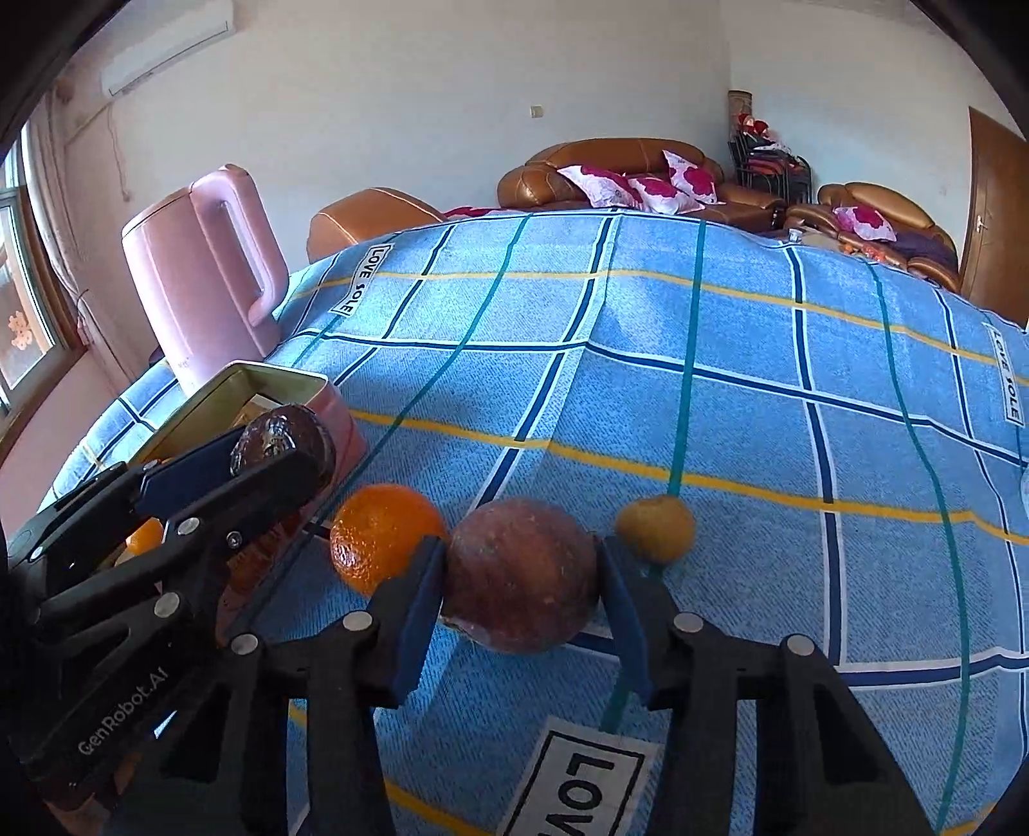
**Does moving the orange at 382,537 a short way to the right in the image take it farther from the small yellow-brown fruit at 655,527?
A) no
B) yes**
A

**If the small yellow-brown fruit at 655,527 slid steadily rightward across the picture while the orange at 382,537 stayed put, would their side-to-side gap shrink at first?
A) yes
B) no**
B

